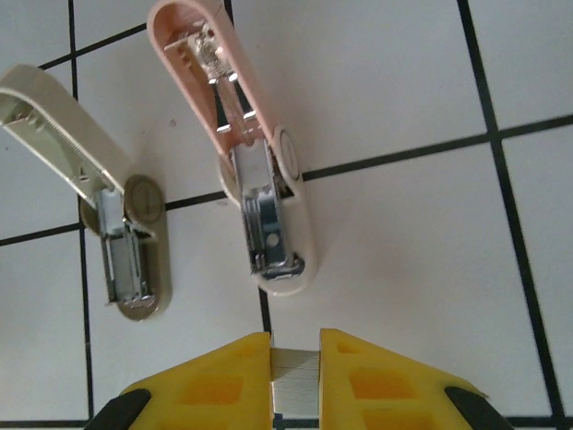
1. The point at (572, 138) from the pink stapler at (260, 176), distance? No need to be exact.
~4 in
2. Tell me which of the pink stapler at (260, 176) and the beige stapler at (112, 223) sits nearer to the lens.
The pink stapler
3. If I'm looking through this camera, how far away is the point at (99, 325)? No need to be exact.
~7 in
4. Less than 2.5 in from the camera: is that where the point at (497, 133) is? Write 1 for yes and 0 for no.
0
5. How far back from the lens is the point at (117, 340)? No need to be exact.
~7 in
